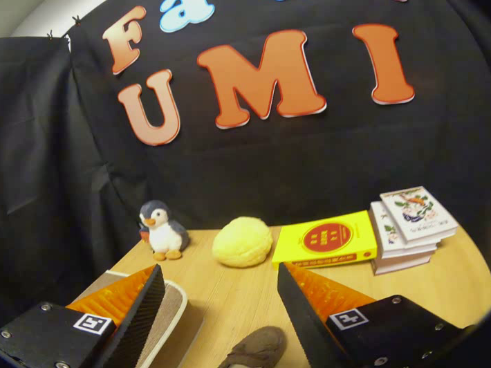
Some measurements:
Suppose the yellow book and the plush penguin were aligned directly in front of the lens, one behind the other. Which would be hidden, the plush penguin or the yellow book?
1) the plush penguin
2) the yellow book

1

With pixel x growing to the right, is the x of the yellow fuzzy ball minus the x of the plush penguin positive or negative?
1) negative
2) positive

2

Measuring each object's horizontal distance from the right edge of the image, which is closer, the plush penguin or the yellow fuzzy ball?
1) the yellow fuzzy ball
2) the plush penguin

1

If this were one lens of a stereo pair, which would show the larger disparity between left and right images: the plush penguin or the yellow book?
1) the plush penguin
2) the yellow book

2

